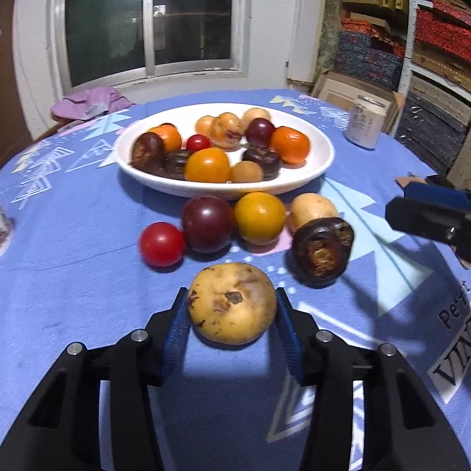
The distance of the red tomato at x=161, y=244 from the blotchy yellow fruit at x=232, y=303 is about 64 mm.
A gripper closing on the dark plum at x=207, y=223 needs an opening of about 34 mm.
Measured point to point, the dark plum at x=207, y=223 and the blue tablecloth at x=53, y=283 are 135 mm apart.
The dark brown fruit at x=323, y=251 sits 130 mm from the camera.
Measured in 3D, the distance from the pale round fruit at x=312, y=210 to the dark brown fruit at x=323, y=251 is 37 mm.
Seen from the camera, of the blotchy yellow fruit at x=232, y=303 and the dark plum at x=207, y=223 the further one is the dark plum.
